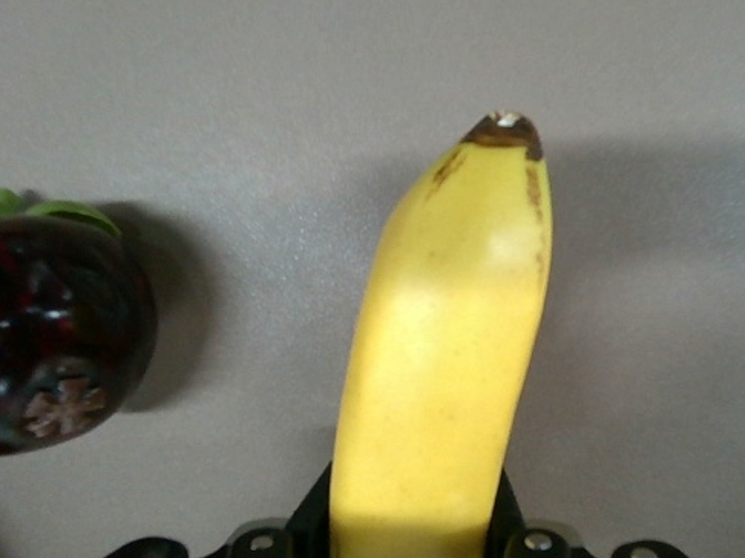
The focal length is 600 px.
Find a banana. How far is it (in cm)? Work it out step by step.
Position in the image: (454, 295)
Edges: (349, 365), (517, 401)
Size in pixels = √((517 - 349)² + (401 - 365)²) = 172 px
Actual size ≈ 3.4 cm
Depth = focal length · actual size / size in pixels = 600 · 3.4 / 172 = 11.9 cm
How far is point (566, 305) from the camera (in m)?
0.169
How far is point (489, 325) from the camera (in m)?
0.111
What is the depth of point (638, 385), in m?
0.170
